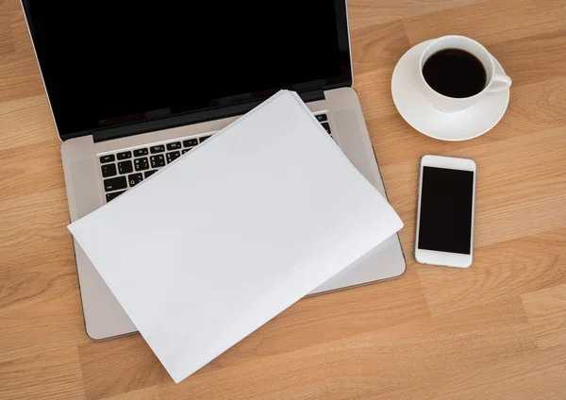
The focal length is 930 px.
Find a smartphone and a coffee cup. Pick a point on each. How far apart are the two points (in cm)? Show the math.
Smartphone: pixel (445, 211), depth ~ 108.7 cm
Coffee cup: pixel (458, 73), depth ~ 109.9 cm
Offset across the image ~ 16.4 cm
Depth offset = 109.9 - 108.7 = 1.2 cm
Total distance = sqrt(offset across the image**2 + depth offset**2) = sqrt(16.4**2 + 1.2**2) = 16.4 cm
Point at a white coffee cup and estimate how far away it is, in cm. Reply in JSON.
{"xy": [474, 50], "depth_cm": 109.2}
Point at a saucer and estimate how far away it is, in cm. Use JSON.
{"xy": [434, 115], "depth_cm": 112.1}
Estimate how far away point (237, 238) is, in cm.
106.1
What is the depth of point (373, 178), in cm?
110.5
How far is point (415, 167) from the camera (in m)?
1.12
